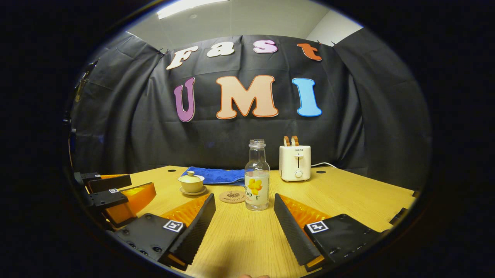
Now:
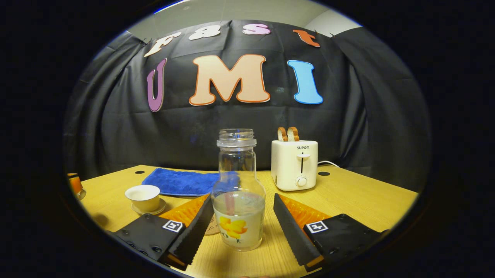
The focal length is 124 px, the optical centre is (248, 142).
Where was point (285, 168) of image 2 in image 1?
[286, 164]
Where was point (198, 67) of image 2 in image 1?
[221, 87]
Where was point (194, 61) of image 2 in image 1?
[217, 81]
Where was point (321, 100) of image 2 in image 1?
[320, 112]
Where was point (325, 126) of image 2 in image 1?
[323, 134]
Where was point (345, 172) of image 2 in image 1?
[343, 172]
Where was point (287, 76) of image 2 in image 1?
[291, 93]
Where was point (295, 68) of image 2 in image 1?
[299, 85]
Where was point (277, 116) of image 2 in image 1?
[283, 127]
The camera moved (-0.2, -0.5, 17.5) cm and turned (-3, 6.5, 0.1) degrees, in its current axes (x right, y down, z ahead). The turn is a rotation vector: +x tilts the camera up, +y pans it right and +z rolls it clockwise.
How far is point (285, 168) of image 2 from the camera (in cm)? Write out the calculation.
In image 1: (286, 164)
Lens distortion: too large to triangulate
Depth ≈ 33.9 cm
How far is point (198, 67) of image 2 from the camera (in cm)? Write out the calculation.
In image 1: (221, 87)
Lens distortion: too large to triangulate
Depth ≈ 48.5 cm
